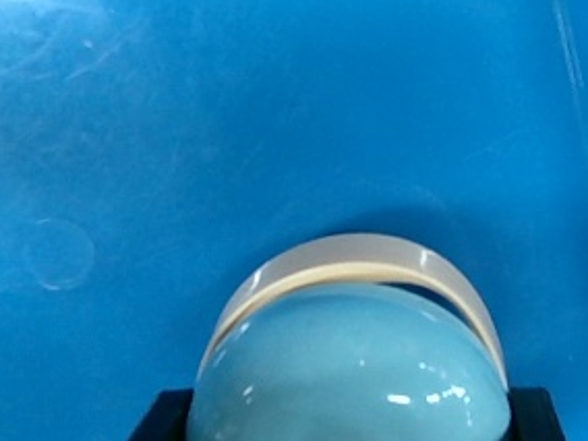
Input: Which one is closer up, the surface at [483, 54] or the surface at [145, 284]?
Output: The surface at [483, 54]
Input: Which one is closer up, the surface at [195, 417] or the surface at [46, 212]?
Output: The surface at [195, 417]
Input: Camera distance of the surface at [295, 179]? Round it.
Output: Around 17 cm
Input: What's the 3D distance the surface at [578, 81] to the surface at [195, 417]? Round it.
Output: Around 9 cm
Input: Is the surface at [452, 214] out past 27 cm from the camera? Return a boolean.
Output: False
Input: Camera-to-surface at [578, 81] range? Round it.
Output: Around 15 cm
